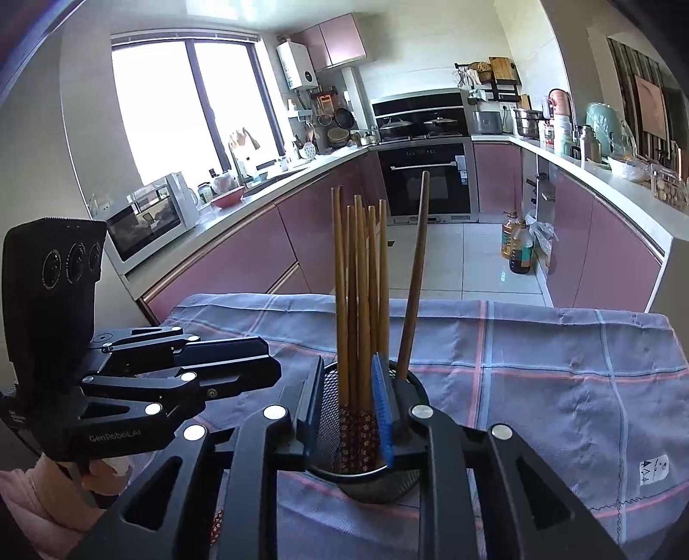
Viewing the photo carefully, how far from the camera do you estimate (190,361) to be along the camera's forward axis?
0.137 m

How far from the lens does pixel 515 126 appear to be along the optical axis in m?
1.505

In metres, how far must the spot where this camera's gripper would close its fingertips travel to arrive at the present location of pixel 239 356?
0.070

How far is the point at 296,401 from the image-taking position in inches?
3.45

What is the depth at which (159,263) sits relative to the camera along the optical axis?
2.142ft

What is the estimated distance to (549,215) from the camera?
1.135 meters

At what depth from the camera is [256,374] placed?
13.0 centimetres

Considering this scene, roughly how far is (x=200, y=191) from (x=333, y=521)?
63.66 inches

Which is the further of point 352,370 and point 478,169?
point 478,169

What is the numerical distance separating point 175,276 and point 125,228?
29.9 cm

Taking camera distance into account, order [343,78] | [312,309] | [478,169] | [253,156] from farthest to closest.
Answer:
[343,78] → [478,169] → [253,156] → [312,309]

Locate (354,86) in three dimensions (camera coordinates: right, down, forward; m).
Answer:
(0.077, -2.159, 2.065)

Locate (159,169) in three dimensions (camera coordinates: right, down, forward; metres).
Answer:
(-1.072, -0.740, 1.103)

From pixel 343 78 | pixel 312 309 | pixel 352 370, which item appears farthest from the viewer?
pixel 343 78

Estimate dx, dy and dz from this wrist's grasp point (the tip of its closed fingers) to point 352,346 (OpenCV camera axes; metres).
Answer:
(0.002, -0.005, 0.039)

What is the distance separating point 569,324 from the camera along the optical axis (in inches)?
9.16

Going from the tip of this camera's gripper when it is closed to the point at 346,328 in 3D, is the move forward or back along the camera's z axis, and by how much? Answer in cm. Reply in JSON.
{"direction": "forward", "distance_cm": 3.9}

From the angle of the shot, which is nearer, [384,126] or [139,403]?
[139,403]

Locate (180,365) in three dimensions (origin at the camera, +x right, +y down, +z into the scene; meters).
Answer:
(-0.101, 0.041, 0.134)

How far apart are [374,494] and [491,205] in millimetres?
2369

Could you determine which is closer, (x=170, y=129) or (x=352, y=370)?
(x=352, y=370)

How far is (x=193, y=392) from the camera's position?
0.100 metres

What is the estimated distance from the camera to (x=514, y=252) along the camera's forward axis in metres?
1.416

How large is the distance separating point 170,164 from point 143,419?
1.691m

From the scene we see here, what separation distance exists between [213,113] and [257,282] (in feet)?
4.615

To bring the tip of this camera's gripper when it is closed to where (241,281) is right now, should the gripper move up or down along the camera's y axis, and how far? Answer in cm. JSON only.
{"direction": "up", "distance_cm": 10.0}

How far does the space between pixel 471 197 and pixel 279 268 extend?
5.767ft
